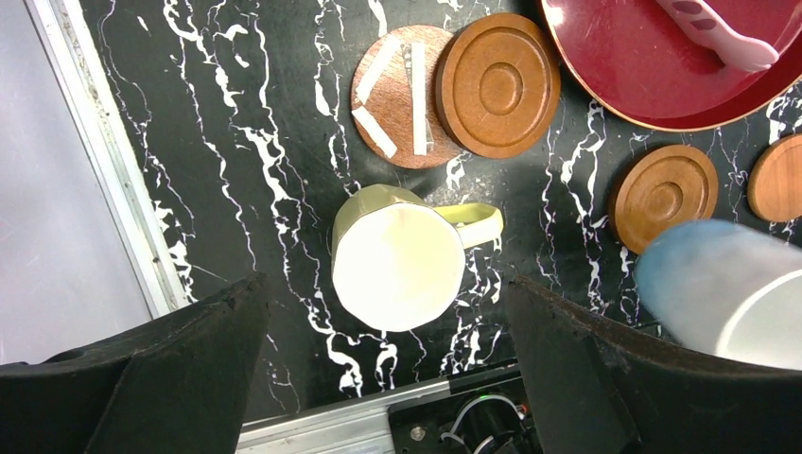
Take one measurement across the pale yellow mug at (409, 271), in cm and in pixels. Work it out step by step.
Physical size ≈ 8.6 cm
Opposite edges: (398, 331), (423, 200)
Size in pixels = √((423 − 398)² + (331 − 200)²) = 133 px
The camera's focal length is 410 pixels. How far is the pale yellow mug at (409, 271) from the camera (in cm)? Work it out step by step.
Depth = focal length × physical size ÷ size in pixels = 410 × 8.6 ÷ 133 = 26.5 cm
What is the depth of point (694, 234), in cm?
27.3
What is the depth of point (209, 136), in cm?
31.5
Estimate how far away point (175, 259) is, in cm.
33.9
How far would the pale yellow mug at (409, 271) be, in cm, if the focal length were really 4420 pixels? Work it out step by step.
Depth = focal length × physical size ÷ size in pixels = 4420 × 8.6 ÷ 133 = 285.8 cm
